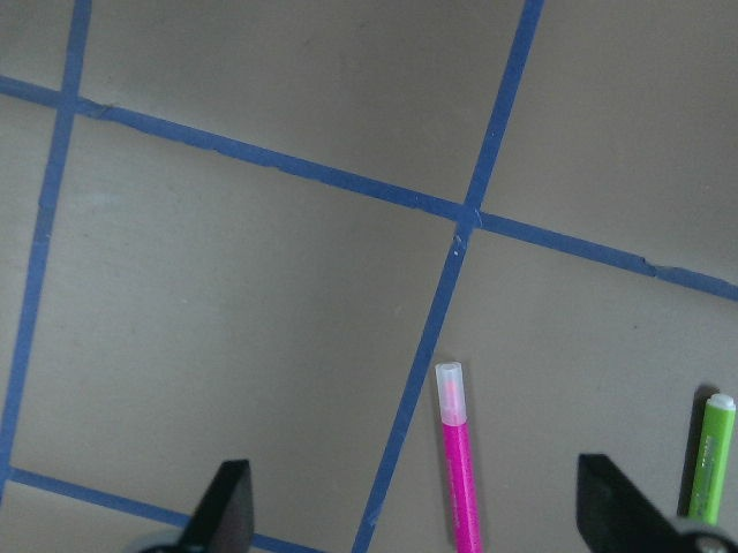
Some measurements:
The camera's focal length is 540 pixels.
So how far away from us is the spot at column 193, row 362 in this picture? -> About 328 mm
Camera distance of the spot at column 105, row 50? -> About 296 mm
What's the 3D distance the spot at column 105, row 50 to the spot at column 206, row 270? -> About 133 mm
